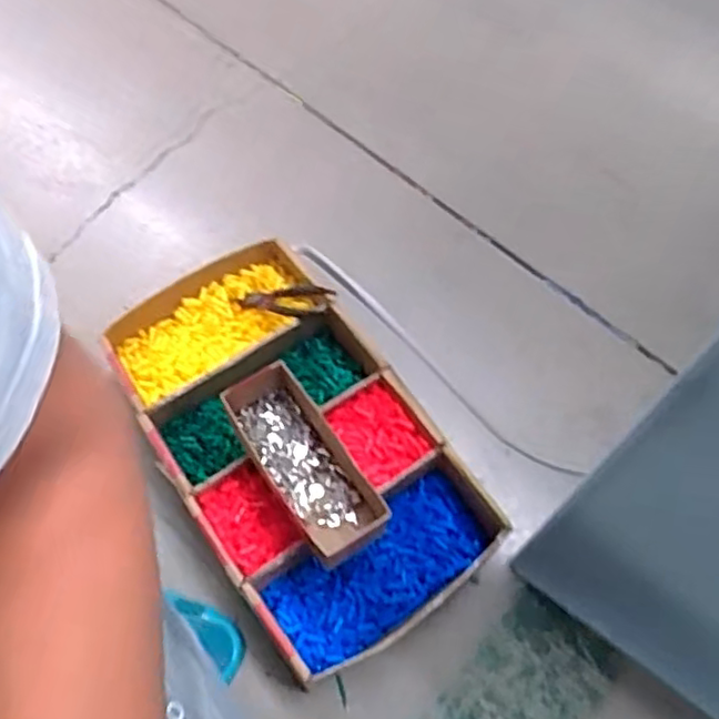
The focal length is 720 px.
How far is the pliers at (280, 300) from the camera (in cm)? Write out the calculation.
Opposite edges: (242, 308), (335, 292)
True size parallel to the image plane ≈ 12.9 cm
Size in the image = √((335 - 242)² + (308 - 292)²) = 94 px
Distance = focal length × true size / size in the image = 720 × 12.9 / 94 = 98.8 cm
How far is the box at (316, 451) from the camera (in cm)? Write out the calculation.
Opposite edges: (245, 378), (362, 545)
True size parallel to the image plane ≈ 23.6 cm
Size in the image = √((362 - 245)² + (545 - 378)²) = 204 px
Distance = focal length × true size / size in the image = 720 × 23.6 / 204 = 83.3 cm
